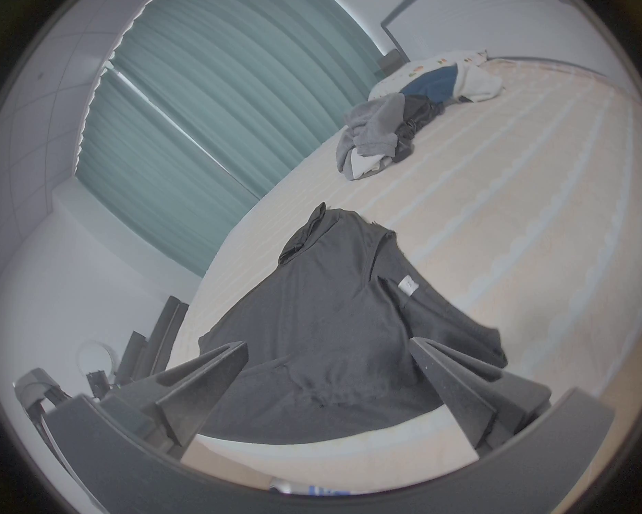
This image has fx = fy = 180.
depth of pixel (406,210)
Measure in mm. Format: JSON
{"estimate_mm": 245}
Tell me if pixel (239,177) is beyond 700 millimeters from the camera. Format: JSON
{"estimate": true}
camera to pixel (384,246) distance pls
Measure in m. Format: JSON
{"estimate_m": 0.233}
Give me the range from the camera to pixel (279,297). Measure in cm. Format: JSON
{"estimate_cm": 32.6}
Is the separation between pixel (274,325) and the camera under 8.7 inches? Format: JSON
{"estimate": false}
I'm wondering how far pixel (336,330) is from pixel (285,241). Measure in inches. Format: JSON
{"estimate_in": 12.9}
